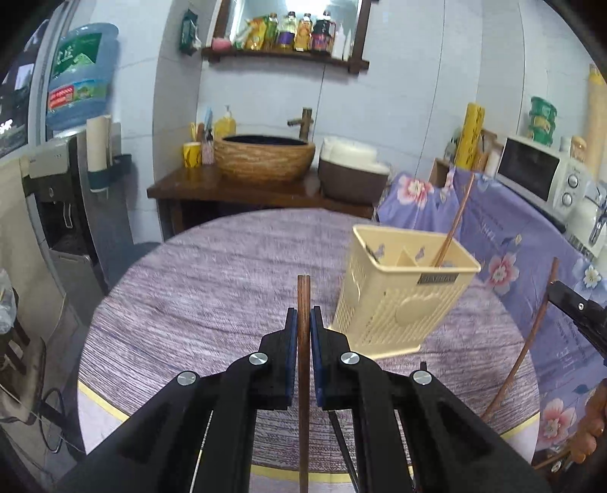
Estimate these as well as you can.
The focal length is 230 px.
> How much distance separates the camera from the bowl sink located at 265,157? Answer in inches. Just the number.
26.5
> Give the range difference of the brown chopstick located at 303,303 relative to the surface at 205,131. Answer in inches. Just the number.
-31.6
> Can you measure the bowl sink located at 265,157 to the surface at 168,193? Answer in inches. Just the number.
14.0
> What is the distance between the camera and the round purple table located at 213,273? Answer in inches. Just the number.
14.4
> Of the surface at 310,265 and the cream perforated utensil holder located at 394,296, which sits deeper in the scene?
surface at 310,265
